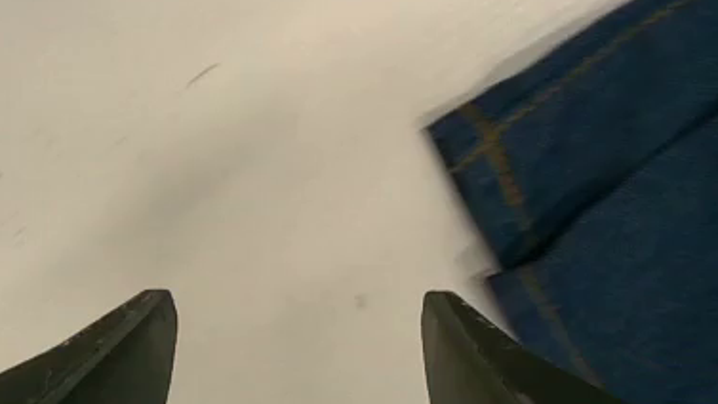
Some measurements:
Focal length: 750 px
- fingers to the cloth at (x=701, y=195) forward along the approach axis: 2.5 inches
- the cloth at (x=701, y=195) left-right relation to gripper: Right
